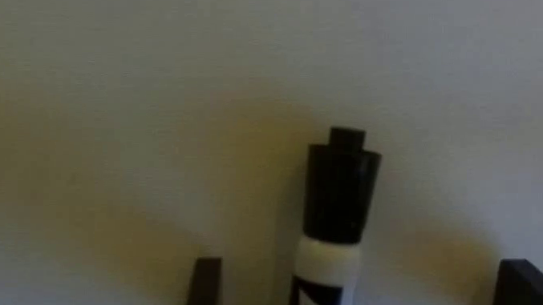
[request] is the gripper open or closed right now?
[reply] it's open
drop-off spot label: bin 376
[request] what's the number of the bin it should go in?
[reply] bin 376
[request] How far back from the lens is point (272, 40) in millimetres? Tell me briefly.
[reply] In this image, the depth of point (272, 40) is roughly 152 millimetres.
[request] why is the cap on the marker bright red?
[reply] the cap isn't red, it's black.
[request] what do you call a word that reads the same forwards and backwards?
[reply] it's called a palindrome.
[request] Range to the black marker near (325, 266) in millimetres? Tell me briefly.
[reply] Looking through the camera, the black marker near (325, 266) is about 145 millimetres away.
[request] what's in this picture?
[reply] a marker with a black cap and a white body lies on a plain pale surface, with dark gripper fingertips poking in at the bottom edge.
